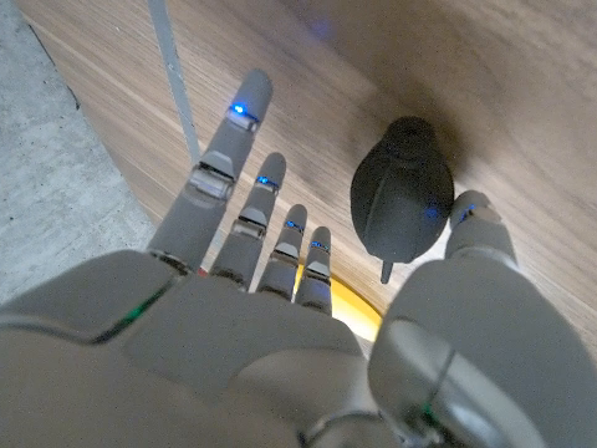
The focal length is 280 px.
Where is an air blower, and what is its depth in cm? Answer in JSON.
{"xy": [402, 197], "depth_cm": 12.0}
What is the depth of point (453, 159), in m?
0.145
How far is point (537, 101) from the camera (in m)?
0.110
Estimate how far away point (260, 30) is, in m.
0.154
